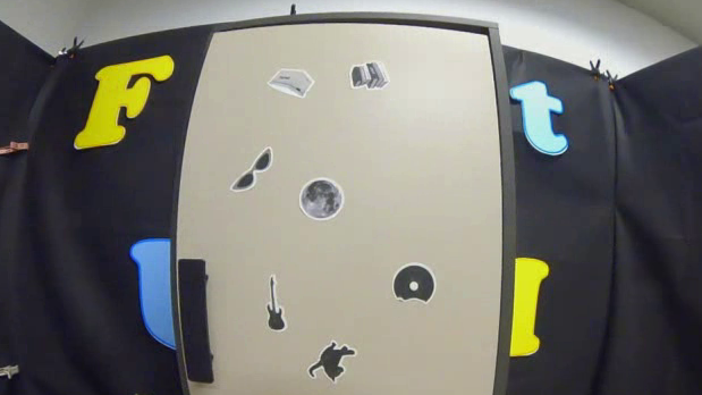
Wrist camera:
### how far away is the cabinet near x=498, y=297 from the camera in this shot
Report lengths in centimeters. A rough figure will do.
About 35 cm

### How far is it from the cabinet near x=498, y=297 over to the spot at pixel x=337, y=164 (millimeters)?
About 231 mm

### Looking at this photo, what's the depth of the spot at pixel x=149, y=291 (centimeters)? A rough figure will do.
About 75 cm

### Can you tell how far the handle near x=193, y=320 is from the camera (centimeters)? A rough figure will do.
About 35 cm

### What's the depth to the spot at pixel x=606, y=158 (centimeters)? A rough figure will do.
About 96 cm

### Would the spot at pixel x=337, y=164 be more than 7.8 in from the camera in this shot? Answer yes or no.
Yes

